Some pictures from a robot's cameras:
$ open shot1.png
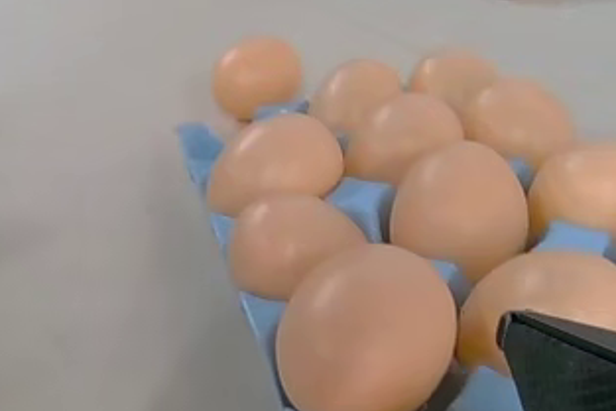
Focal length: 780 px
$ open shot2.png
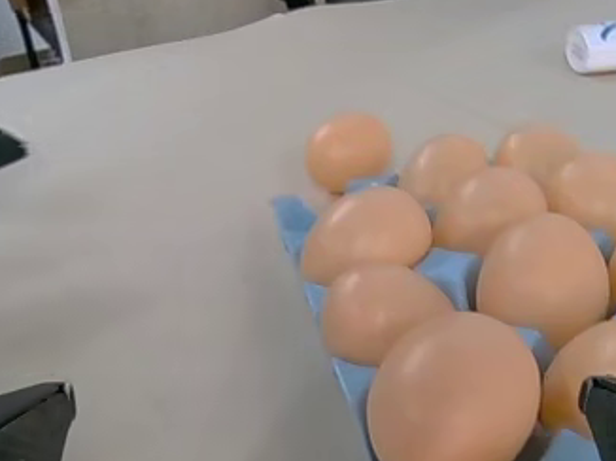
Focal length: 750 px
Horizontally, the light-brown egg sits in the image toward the right.
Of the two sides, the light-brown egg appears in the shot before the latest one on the right.
